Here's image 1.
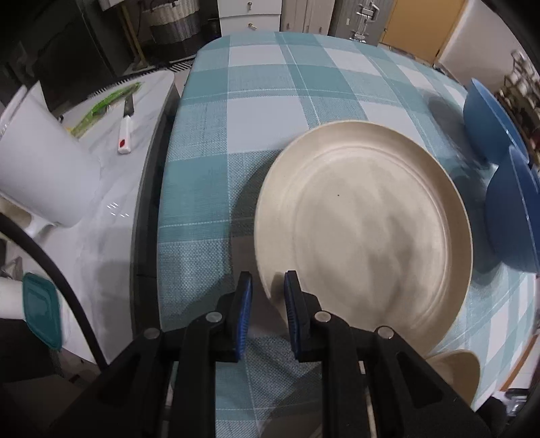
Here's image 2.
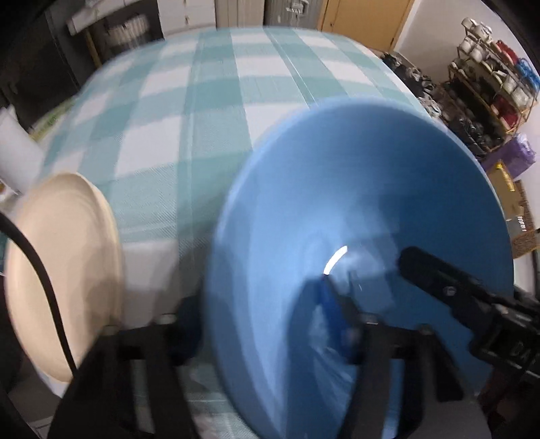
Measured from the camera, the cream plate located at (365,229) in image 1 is 144 millimeters away.
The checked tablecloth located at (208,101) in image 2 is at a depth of 215 millimeters.
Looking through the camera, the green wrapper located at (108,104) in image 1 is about 294 millimeters away.
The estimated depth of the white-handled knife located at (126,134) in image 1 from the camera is 264 millimeters.
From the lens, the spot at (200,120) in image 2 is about 202 millimeters away.
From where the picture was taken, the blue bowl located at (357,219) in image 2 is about 134 millimeters away.
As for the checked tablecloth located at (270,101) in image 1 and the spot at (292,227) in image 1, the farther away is the checked tablecloth located at (270,101) in image 1.
